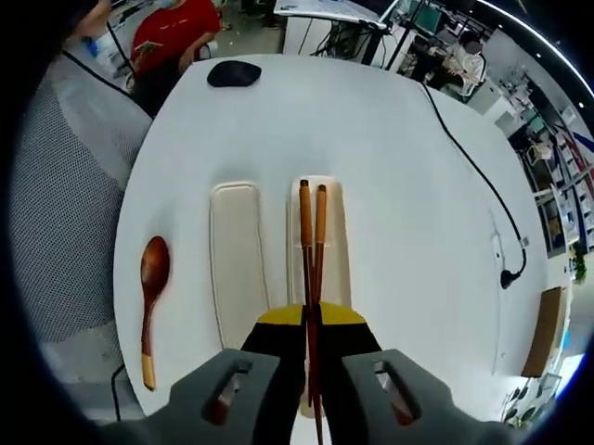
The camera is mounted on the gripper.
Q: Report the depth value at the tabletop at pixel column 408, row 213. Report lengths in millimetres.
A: about 221 millimetres
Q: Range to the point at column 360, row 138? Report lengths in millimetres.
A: about 253 millimetres
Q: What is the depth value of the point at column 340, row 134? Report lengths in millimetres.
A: about 249 millimetres
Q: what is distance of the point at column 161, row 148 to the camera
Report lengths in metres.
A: about 0.205 metres
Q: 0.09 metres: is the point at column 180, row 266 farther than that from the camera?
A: yep
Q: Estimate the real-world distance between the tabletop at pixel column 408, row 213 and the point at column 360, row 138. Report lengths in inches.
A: about 4.8 inches
